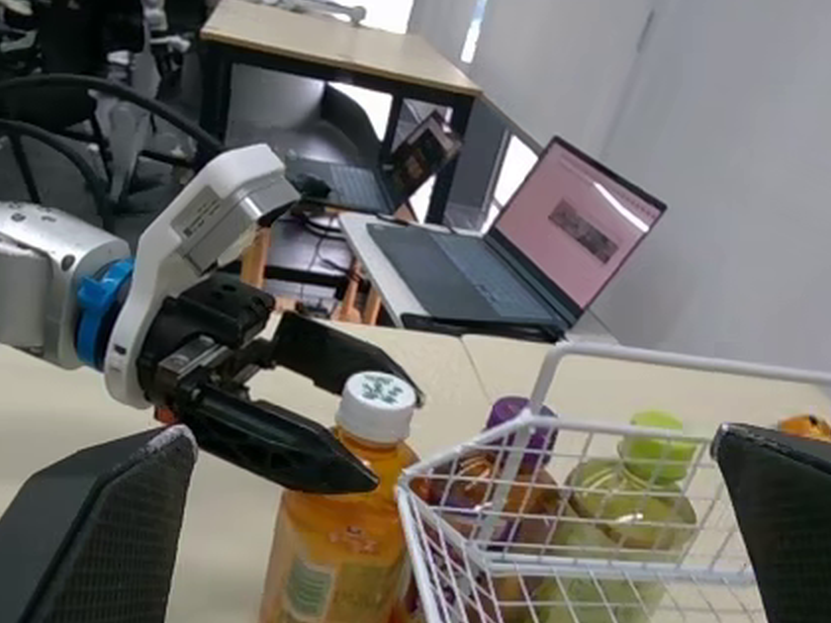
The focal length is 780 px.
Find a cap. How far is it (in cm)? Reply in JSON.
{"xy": [378, 402], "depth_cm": 30.6}
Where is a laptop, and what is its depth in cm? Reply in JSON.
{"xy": [452, 266], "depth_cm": 125.6}
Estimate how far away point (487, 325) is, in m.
1.11
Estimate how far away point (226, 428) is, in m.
0.29
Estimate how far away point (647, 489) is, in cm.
31.0
